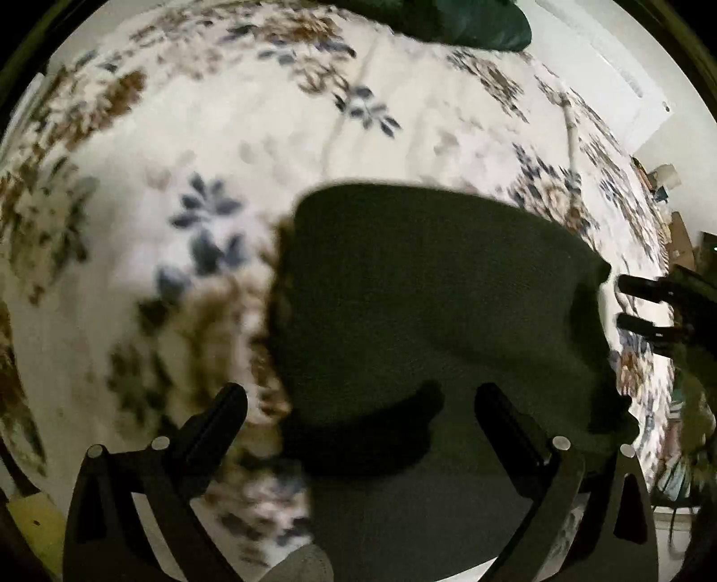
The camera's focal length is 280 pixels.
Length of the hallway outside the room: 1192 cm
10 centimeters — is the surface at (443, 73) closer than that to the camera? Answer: no
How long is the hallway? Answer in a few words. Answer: 1192 cm
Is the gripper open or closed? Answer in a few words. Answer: It is open.
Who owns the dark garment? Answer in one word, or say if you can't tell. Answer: Unknown
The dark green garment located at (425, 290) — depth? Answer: It's 15.8 centimeters away.
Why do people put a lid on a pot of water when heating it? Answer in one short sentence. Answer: A lid traps heat so the water boils faster.
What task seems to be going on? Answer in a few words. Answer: Folding or handling clothing
